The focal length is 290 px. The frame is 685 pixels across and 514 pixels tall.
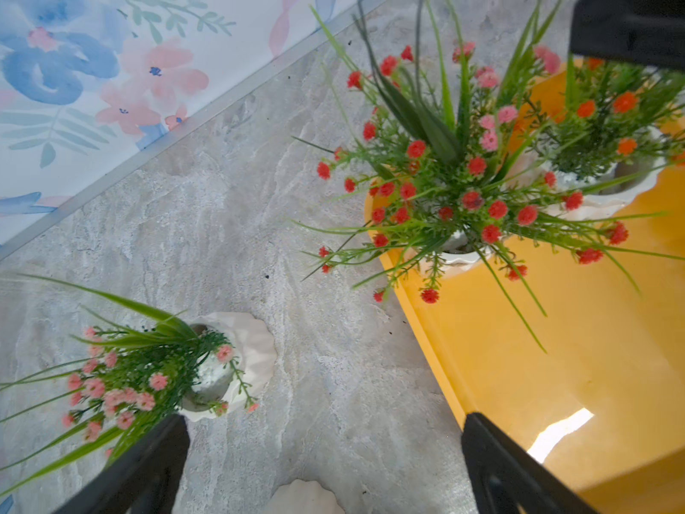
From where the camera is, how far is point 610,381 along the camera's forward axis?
26.9 cm

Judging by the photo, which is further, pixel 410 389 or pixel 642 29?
pixel 410 389

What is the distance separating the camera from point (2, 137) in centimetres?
30.9

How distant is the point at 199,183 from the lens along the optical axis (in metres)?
0.372

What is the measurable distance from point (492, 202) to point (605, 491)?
274mm

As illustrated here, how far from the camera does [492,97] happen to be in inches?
6.78

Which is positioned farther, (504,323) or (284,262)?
(284,262)

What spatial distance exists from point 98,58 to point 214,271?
0.249 m

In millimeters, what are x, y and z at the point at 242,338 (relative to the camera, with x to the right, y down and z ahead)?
(-93, 71, 260)

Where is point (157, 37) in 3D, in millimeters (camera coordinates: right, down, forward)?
(-208, -231, 313)

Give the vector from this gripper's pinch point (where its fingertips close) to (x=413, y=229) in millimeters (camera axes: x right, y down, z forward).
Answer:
(48, -67, 82)

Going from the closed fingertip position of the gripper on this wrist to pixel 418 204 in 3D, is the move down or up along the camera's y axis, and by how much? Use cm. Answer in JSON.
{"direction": "up", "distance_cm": 8.1}

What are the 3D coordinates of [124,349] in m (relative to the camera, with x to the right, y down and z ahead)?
(-0.145, 0.057, 0.181)

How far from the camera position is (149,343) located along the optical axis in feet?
0.624

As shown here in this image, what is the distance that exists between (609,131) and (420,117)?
0.108 meters

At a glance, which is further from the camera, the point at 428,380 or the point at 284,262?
the point at 284,262

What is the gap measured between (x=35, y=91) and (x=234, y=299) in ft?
0.982

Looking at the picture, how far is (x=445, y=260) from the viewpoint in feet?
0.761

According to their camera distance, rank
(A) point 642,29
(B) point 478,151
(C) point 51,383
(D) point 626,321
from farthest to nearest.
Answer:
(C) point 51,383
(D) point 626,321
(B) point 478,151
(A) point 642,29

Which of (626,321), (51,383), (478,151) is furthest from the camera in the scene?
(51,383)

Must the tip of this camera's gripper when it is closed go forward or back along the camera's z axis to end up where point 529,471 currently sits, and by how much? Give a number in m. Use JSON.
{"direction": "back", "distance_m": 0.024}

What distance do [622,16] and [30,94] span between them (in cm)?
47.5

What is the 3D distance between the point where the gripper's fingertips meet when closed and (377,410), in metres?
0.225

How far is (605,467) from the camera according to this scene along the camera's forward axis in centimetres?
25.9

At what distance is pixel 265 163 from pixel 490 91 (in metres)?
0.266

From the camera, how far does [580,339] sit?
0.913ft

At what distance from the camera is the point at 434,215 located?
0.586 feet
